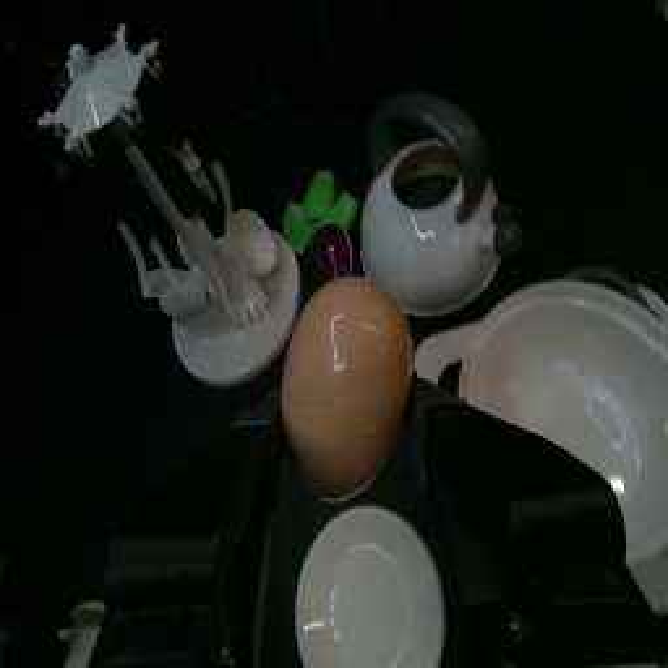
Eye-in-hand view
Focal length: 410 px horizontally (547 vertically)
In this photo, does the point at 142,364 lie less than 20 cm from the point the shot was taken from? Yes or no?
No.

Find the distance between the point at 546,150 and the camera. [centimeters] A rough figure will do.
36 cm.

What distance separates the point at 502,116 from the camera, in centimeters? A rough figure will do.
38 cm.

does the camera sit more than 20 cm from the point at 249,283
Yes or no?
Yes.

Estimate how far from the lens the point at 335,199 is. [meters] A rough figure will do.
0.39 m.

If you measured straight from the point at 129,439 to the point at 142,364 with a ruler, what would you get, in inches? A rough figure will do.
2 in.

